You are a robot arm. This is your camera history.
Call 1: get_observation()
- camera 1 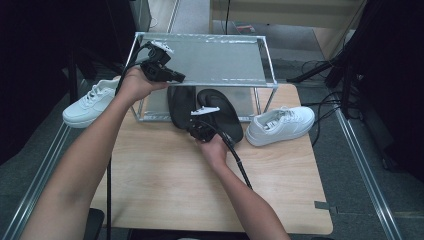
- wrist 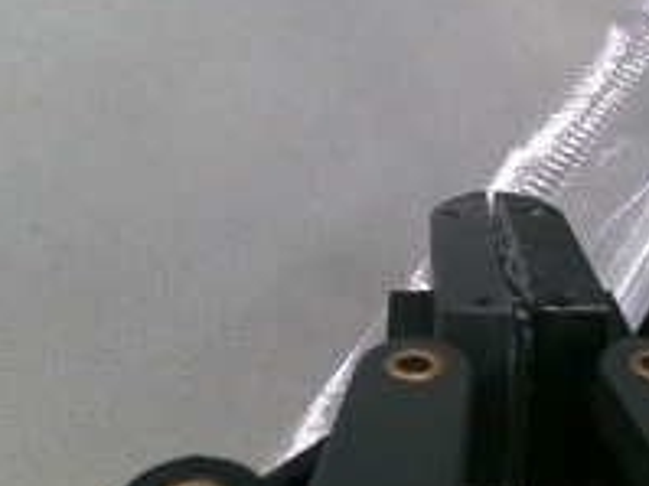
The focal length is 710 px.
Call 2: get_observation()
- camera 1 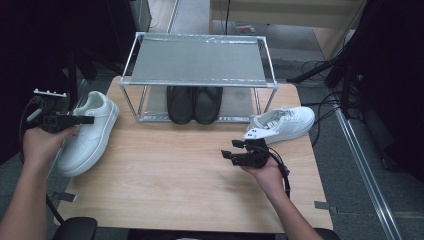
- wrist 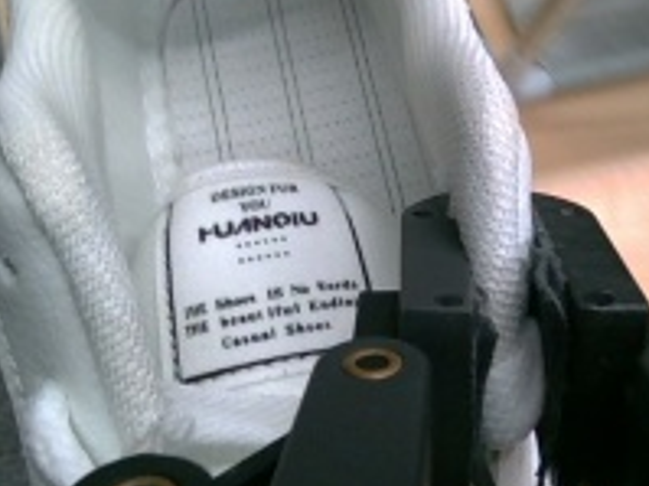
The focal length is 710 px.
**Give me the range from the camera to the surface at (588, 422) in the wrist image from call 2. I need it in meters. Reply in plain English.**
It's about 0.079 m away.

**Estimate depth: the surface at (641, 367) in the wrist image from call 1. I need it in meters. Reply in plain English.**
That's 0.069 m.

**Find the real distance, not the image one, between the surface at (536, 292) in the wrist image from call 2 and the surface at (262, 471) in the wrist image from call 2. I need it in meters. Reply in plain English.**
The distance is about 0.042 m.

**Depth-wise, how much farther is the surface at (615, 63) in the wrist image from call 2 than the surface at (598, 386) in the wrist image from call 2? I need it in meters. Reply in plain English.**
The gap is 0.195 m.

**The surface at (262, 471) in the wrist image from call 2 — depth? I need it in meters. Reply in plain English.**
The camera is 0.071 m from the surface at (262, 471) in the wrist image from call 2.

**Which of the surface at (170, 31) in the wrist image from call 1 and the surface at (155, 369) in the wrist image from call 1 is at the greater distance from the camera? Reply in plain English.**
The surface at (170, 31) in the wrist image from call 1 sits farther back.

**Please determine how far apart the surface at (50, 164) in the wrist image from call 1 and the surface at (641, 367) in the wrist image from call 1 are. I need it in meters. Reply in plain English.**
Around 0.105 m, point to point.

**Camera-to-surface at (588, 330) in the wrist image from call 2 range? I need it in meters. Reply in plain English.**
Looks like 0.075 m.

